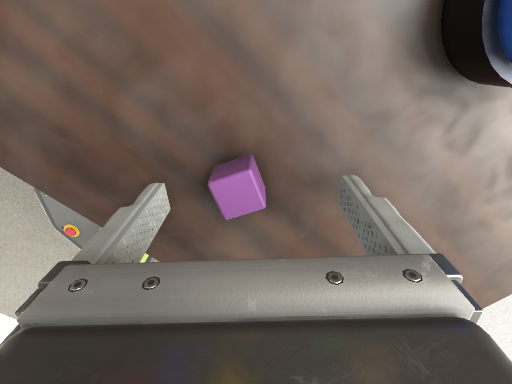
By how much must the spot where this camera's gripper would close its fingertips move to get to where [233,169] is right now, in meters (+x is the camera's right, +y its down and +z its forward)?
(-0.011, -0.014, -0.012)

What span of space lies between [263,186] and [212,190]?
3.7cm

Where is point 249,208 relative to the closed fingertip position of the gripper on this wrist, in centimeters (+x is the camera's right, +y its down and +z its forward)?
(-0.2, 1.0, -0.9)

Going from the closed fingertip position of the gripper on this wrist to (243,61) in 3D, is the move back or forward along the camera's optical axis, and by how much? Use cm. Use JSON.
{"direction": "back", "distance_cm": 2.1}

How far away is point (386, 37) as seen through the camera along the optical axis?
136mm

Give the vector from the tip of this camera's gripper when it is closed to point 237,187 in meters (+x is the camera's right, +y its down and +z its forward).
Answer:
(-0.009, -0.003, -0.016)

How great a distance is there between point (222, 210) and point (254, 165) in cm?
3.4

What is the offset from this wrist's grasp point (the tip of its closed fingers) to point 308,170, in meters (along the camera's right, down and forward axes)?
(0.038, -0.015, 0.009)

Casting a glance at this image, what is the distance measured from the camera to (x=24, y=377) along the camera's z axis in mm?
50

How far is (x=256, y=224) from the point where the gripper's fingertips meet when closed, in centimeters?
3.9

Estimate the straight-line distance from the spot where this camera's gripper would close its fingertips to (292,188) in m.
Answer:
0.032

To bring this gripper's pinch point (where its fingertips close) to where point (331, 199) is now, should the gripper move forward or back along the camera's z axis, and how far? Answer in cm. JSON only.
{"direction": "forward", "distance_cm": 1.9}

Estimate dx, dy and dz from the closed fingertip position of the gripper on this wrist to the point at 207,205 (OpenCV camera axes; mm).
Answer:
(-34, 9, 23)

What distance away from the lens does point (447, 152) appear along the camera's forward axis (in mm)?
166

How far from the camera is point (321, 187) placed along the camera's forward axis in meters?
0.179

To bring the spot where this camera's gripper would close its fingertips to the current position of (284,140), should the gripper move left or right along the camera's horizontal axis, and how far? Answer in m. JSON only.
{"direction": "right", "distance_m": 0.020}

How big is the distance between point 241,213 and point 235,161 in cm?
3.4

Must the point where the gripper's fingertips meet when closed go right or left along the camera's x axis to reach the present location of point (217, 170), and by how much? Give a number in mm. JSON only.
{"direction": "left", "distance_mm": 22}

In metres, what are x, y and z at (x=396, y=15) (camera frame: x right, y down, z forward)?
(0.073, -0.092, 0.132)

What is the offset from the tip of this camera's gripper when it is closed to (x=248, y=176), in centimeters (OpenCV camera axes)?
(-0.2, -0.9, -1.9)
